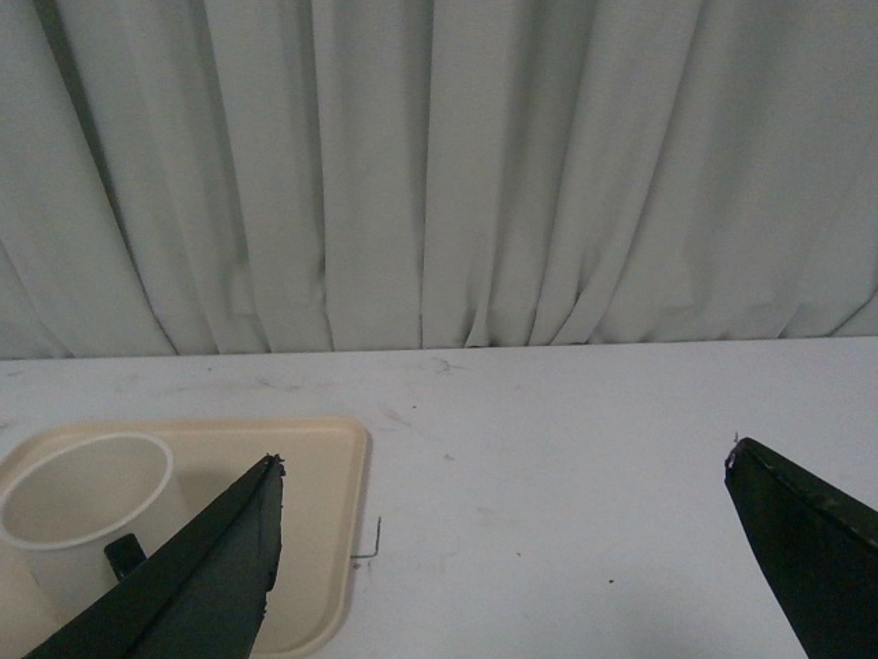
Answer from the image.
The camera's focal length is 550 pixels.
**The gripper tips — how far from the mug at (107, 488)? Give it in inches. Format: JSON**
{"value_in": 14.4}

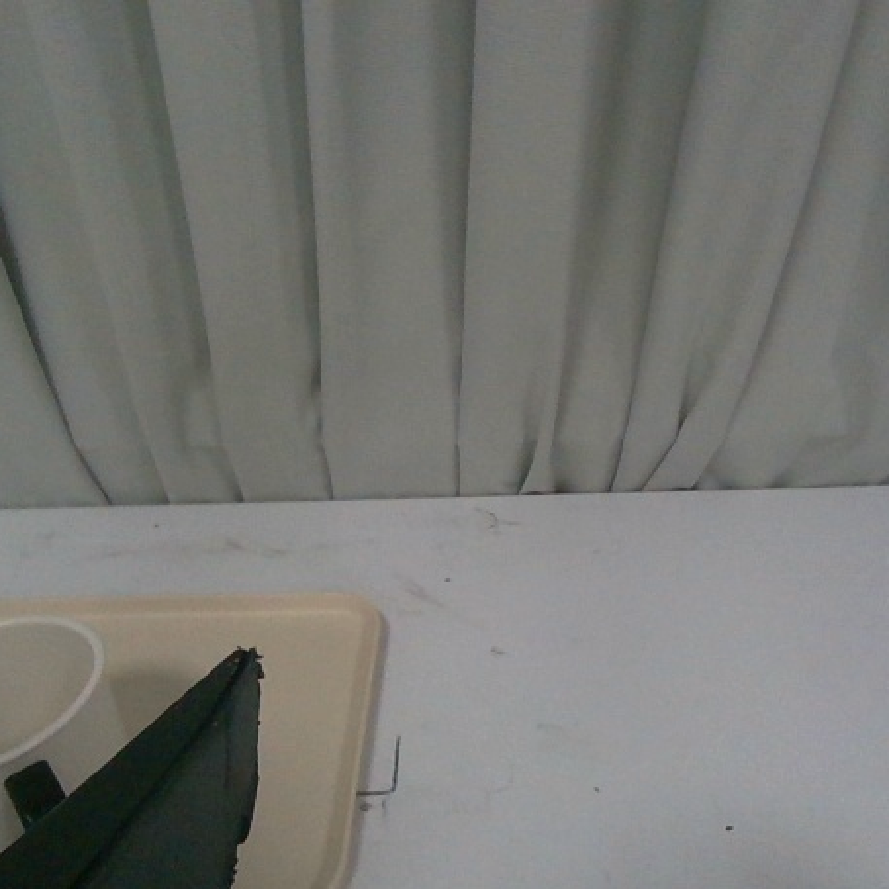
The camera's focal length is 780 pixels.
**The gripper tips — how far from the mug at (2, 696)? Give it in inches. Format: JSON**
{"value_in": 14.4}

